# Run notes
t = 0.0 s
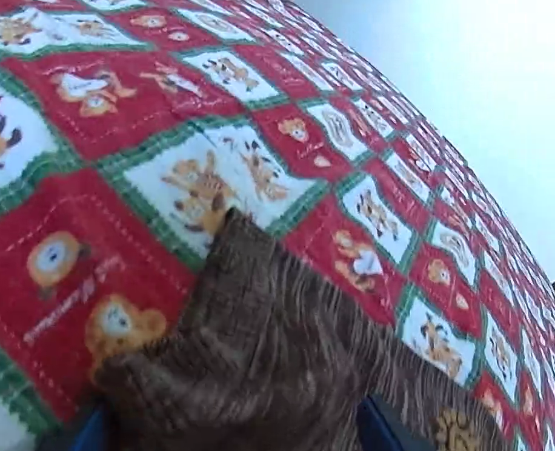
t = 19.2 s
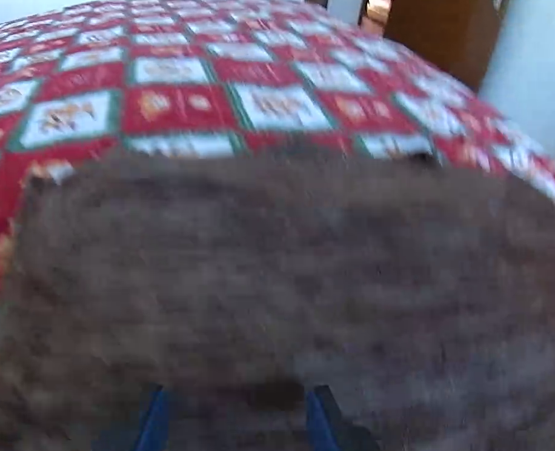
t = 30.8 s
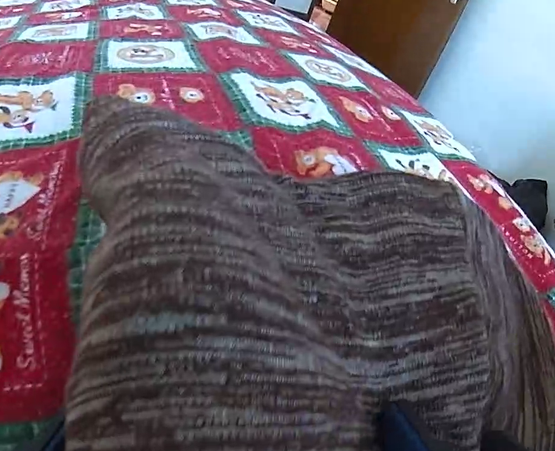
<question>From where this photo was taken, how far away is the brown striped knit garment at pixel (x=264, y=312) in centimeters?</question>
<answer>approx. 7.8cm</answer>
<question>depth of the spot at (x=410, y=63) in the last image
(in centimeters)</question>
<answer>approx. 196.3cm</answer>
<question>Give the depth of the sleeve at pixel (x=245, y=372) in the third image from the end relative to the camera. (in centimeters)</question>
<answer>approx. 12.0cm</answer>
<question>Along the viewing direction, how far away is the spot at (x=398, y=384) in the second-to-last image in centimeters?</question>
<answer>approx. 14.3cm</answer>
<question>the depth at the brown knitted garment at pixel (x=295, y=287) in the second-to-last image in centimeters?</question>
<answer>approx. 16.8cm</answer>
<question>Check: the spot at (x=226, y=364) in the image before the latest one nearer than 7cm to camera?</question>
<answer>no</answer>
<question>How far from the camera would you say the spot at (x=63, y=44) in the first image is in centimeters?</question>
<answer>approx. 20.4cm</answer>
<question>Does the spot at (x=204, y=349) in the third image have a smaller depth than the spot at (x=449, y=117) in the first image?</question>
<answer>yes</answer>
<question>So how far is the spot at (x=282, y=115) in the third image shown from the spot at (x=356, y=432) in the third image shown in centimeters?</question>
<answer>approx. 22.2cm</answer>
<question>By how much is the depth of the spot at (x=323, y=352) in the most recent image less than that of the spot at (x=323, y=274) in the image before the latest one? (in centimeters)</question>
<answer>8.6cm</answer>
